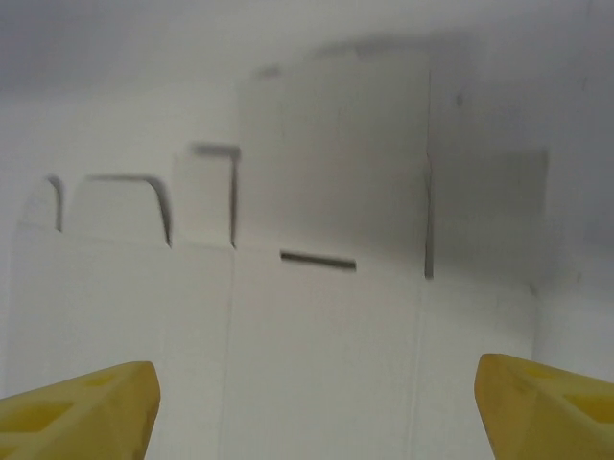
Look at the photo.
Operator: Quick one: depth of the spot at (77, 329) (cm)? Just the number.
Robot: 23.8
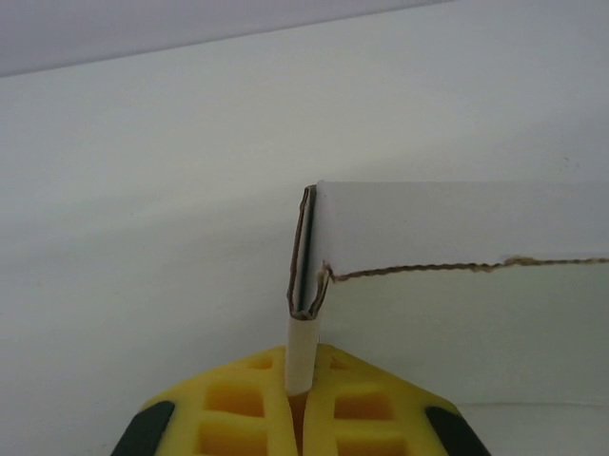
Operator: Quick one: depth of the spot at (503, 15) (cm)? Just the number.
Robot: 40.5
